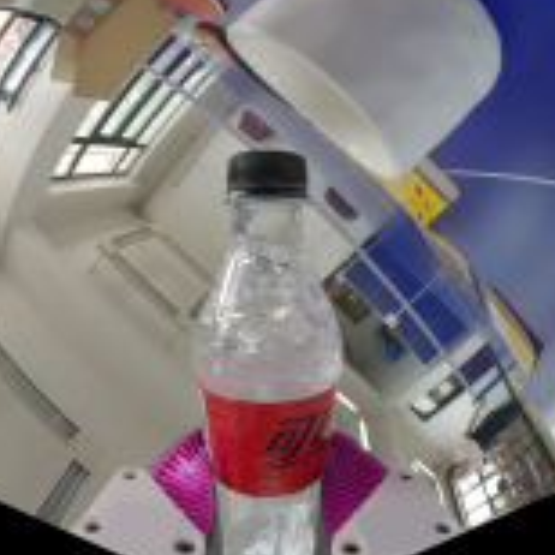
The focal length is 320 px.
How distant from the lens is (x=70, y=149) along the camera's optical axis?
3374 millimetres

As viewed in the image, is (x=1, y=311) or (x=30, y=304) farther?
(x=30, y=304)

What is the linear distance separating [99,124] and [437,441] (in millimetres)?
11290

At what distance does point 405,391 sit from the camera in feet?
23.290

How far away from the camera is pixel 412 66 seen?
3.17 inches

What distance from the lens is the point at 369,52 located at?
0.079 metres

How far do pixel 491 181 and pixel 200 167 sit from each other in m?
6.545

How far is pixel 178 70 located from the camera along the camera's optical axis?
379.7 cm

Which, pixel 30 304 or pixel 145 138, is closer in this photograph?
pixel 30 304

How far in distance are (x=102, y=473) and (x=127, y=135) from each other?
486.3 cm

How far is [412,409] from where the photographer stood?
25.335 feet

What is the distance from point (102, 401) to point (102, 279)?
1.943 metres

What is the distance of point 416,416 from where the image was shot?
7.763 m

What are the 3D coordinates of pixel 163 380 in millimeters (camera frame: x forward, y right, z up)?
(2795, -1096, -980)

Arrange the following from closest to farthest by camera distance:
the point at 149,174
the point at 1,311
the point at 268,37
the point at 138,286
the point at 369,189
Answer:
the point at 268,37 < the point at 369,189 < the point at 1,311 < the point at 138,286 < the point at 149,174

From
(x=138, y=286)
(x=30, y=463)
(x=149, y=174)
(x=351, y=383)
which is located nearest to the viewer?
(x=30, y=463)

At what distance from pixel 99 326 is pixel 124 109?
323.2cm

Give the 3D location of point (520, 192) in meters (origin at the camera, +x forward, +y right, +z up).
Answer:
(0.170, 0.177, 0.066)

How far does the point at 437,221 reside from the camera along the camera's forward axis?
1.549 ft

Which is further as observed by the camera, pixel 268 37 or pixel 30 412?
pixel 30 412

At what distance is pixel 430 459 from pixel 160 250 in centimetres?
984.5

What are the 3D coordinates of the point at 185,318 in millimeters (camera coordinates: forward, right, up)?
(4094, -1234, -546)

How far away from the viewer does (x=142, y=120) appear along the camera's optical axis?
14.578ft
